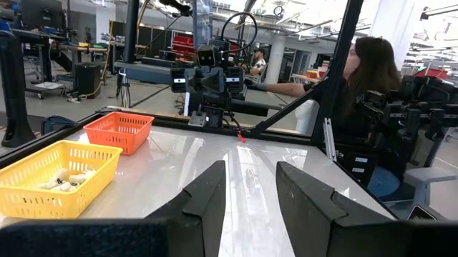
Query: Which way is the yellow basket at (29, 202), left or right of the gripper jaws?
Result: left
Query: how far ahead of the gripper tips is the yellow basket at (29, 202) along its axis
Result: 14.2cm
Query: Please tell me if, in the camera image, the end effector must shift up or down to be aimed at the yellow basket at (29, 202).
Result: down
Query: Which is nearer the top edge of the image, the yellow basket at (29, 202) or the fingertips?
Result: the fingertips
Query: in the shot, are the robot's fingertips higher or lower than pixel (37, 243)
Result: higher
